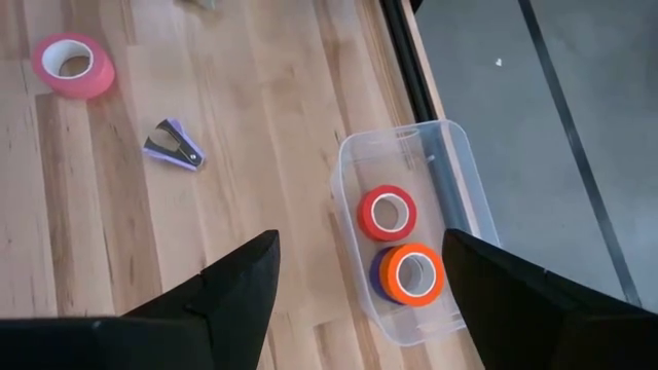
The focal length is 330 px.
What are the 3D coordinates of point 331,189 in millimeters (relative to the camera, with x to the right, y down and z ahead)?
(-4, 4, 383)

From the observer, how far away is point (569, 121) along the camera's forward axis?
160.8 centimetres

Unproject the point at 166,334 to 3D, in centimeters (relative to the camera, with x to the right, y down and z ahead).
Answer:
(-2.4, 2.1, 4.6)

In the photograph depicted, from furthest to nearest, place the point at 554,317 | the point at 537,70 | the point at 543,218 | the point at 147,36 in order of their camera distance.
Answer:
the point at 537,70
the point at 543,218
the point at 147,36
the point at 554,317

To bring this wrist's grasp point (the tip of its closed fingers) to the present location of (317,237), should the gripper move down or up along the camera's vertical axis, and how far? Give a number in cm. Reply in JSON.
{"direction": "down", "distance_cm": 3.9}

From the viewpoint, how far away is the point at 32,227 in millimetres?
312

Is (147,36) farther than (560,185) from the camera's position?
No

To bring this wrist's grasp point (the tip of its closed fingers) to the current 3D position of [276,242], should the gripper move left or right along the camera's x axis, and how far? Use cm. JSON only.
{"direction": "left", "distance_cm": 2.8}

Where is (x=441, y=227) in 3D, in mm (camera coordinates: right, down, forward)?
(129, 50, 401)

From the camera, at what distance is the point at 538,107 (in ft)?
5.18

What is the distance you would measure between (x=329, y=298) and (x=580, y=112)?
72.34 inches

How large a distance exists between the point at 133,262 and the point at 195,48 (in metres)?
0.25

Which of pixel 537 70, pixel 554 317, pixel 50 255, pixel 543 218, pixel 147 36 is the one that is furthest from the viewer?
pixel 537 70

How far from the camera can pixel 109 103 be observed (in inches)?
13.79

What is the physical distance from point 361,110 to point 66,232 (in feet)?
1.11

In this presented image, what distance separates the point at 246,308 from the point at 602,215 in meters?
1.95

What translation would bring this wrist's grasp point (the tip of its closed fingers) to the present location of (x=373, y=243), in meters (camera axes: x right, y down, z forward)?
(0.034, 0.046, 0.270)

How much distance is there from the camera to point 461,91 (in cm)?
148.0

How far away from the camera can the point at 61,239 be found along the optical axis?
1.035 ft

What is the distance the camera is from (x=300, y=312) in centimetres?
35.1

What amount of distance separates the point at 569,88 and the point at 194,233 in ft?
6.35

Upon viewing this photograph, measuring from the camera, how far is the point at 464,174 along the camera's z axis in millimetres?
359

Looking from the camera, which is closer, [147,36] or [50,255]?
[50,255]

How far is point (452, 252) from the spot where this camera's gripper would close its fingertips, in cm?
2.7

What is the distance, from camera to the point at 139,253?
1.077 feet

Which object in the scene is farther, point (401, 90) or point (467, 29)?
point (467, 29)

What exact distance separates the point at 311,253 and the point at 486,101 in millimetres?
1426
